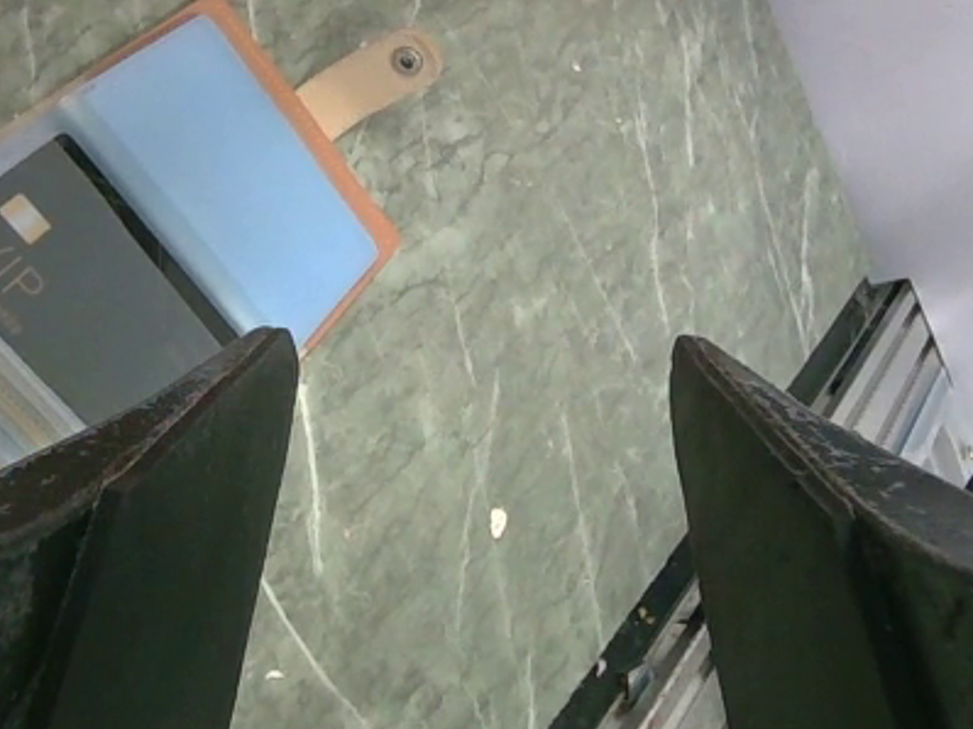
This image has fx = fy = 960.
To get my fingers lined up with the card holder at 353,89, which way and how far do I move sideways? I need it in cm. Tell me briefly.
5.0 cm left, roughly.
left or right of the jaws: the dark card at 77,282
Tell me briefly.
Left, I think.
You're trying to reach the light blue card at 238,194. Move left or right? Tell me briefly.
It's left for the light blue card at 238,194.
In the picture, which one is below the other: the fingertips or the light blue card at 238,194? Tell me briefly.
The fingertips appear below the light blue card at 238,194 in the picture.
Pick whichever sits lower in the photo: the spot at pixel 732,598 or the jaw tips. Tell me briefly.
The spot at pixel 732,598 is lower in the photo.
